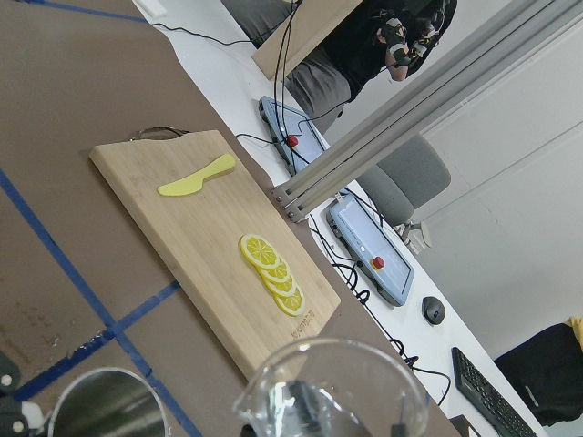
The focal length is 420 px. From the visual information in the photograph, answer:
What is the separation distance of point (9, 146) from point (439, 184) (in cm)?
199.9

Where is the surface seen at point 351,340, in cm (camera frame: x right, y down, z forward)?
(8.9, 18.7, 64.1)

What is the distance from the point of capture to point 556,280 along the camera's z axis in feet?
7.861

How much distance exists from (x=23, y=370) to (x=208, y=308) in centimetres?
17.8

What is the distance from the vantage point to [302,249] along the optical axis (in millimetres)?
644

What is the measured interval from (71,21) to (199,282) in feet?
1.335

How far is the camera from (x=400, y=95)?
58.0 centimetres

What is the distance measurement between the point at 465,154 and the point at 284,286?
2124 millimetres

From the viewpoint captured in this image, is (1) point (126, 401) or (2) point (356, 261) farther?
(2) point (356, 261)

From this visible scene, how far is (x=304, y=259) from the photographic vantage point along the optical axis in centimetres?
63.3

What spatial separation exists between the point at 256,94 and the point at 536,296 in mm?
2157

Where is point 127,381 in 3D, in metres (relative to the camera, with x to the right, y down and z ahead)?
(-0.072, 0.072, 0.184)

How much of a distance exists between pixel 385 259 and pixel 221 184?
2.117ft

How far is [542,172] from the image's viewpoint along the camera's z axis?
2260 millimetres

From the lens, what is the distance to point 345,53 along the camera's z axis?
1546 millimetres

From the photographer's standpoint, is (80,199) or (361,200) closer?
(80,199)

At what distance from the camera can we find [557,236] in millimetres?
2326

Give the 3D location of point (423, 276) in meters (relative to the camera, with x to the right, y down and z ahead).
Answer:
(0.417, 0.189, 1.345)

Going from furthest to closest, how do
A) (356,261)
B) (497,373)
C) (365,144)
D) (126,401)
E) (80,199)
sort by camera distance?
(497,373) > (356,261) > (365,144) > (80,199) > (126,401)

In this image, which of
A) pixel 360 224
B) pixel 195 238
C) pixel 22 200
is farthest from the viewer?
pixel 360 224

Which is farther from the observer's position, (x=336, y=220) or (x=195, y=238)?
(x=336, y=220)

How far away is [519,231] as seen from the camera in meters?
2.390

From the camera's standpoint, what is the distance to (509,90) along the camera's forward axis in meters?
2.198
